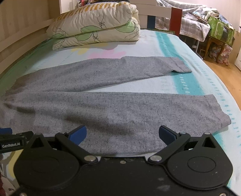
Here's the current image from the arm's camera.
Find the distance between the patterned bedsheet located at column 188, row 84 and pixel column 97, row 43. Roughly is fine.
~0.56 m
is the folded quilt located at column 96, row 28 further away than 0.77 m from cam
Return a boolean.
False
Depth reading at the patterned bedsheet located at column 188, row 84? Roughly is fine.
I'd say 0.36 m.
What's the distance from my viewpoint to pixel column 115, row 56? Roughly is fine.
That's 0.46 m.
